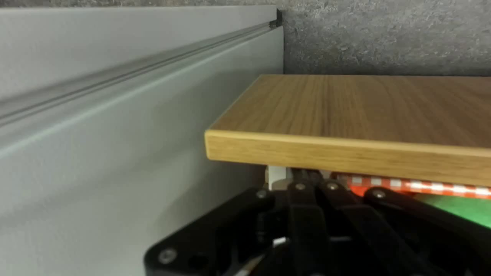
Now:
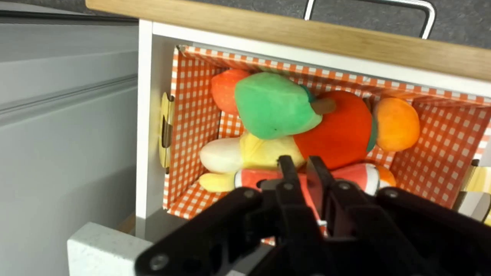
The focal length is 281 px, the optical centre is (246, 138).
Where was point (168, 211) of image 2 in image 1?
hidden
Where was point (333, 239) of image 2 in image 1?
on the gripper
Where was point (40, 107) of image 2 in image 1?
[106, 95]
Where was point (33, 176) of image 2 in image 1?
[115, 207]
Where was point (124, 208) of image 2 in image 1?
hidden
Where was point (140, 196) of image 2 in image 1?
hidden
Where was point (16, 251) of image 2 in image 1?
out of view
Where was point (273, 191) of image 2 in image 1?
on the gripper
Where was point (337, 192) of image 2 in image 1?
on the gripper
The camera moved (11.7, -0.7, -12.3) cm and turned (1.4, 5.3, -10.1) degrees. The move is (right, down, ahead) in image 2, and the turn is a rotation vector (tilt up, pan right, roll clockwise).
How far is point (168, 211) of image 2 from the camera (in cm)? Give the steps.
Same point in image 1: hidden, so can't triangulate
Estimated depth ≈ 31.0 cm
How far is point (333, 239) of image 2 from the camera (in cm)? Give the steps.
Same point in image 1: it moves with the camera, so can't triangulate
Estimated depth ≈ 9.7 cm
